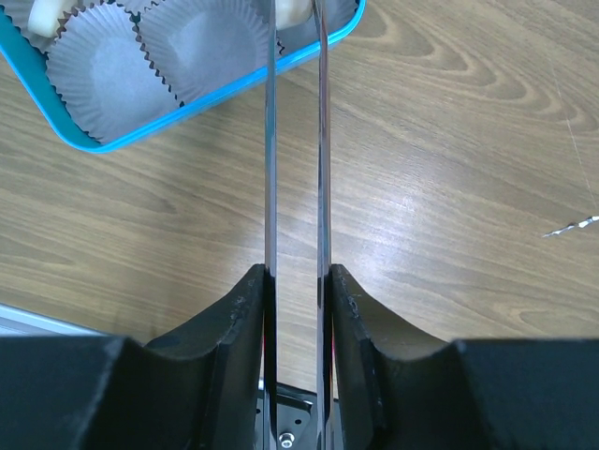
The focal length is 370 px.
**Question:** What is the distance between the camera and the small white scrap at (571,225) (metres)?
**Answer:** About 0.301 m from the camera.

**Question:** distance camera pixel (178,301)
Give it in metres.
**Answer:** The camera is 0.301 m from pixel (178,301).

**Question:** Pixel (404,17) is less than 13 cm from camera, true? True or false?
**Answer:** False

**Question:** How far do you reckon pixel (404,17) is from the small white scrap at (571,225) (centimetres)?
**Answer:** They're about 21.6 cm apart.

